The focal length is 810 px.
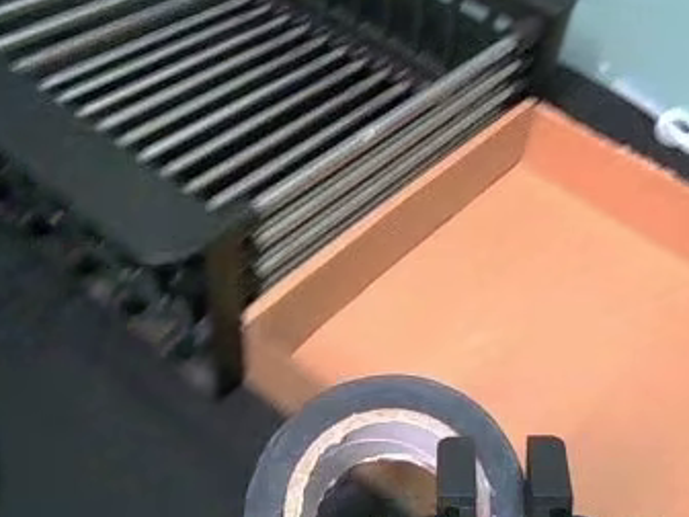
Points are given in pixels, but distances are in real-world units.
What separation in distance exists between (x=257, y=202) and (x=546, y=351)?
0.469 feet

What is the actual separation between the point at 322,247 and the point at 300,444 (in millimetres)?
156

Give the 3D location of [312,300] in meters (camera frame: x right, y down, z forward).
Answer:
(-0.012, 0.016, 0.329)

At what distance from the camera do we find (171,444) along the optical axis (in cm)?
31.0

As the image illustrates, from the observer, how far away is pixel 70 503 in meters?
0.295

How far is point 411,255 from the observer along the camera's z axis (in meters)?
0.380

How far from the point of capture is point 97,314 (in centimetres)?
35.1

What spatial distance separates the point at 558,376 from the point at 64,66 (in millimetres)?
303

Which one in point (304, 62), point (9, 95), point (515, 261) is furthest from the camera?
point (304, 62)

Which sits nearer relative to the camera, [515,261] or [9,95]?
[9,95]

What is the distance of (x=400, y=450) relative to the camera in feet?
0.629

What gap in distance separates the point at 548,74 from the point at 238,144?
164mm

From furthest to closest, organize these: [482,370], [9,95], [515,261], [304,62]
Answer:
[304,62]
[515,261]
[482,370]
[9,95]

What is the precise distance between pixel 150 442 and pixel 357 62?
9.89 inches

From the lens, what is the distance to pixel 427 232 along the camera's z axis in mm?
385

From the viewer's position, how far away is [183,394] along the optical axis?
325 millimetres

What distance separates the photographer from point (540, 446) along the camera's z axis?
0.170m

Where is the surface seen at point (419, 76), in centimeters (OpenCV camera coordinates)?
(4.3, -10.5, 46.2)

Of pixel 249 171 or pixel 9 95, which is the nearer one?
pixel 9 95

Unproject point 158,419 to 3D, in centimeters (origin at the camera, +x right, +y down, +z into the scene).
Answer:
(-6.8, 6.0, 31.8)

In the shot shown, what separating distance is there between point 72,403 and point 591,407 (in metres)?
0.201

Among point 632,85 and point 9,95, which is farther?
point 632,85

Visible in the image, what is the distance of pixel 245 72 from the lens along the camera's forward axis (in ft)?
1.531
